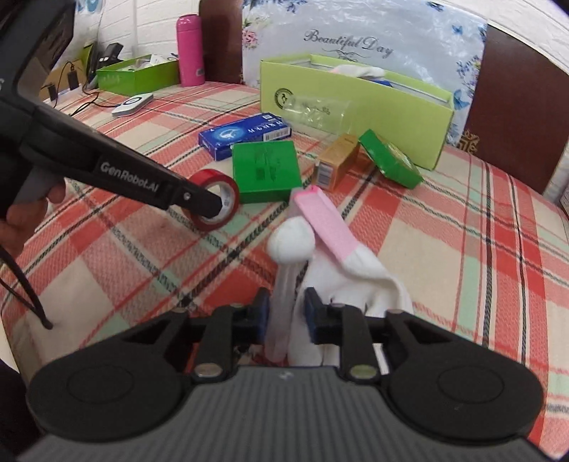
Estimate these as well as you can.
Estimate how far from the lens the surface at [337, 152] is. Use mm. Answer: About 254 mm.
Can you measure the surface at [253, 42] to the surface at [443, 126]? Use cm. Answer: About 44.2 cm.
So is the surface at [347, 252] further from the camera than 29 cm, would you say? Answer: No.
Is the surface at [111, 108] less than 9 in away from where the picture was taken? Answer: No.
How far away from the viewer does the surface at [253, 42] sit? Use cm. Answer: About 47.1 cm.
